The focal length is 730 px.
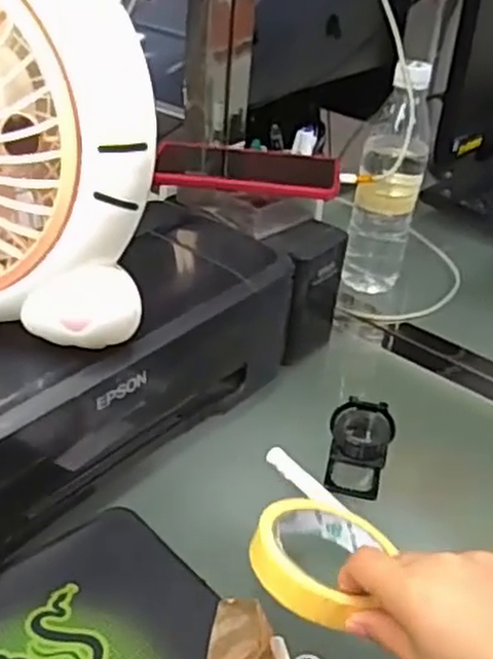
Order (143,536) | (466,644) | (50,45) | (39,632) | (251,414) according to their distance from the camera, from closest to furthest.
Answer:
(466,644) < (50,45) < (39,632) < (143,536) < (251,414)

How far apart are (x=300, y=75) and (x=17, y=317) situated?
4.223ft

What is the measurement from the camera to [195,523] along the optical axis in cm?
50.9

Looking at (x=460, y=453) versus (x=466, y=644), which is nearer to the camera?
(x=466, y=644)

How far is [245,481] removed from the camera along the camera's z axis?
541 mm

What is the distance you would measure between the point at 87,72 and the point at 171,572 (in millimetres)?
307

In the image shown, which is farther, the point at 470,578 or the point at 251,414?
the point at 251,414

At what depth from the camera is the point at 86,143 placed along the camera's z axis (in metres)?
0.384

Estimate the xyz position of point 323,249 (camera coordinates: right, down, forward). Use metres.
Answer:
(0.064, -0.066, 0.640)

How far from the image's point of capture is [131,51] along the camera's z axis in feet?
1.268

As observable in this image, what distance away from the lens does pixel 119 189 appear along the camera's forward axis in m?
0.401

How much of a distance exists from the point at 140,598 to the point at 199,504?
93 millimetres

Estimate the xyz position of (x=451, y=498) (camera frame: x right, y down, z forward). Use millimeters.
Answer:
(176, 147, 635)

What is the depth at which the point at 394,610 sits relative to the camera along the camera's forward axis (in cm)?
36.1

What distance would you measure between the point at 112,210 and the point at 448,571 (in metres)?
0.258

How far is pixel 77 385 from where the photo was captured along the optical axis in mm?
438

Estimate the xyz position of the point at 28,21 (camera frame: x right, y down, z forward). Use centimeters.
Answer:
(-10.6, -14.8, 36.0)

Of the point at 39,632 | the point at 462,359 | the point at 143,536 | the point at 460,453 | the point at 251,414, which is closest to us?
the point at 39,632

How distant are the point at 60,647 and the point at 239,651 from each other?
12.6cm

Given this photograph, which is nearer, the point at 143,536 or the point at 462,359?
the point at 143,536

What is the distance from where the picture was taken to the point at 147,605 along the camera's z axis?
44.7 cm

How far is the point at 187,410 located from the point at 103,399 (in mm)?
122

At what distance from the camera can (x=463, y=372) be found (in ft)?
2.341
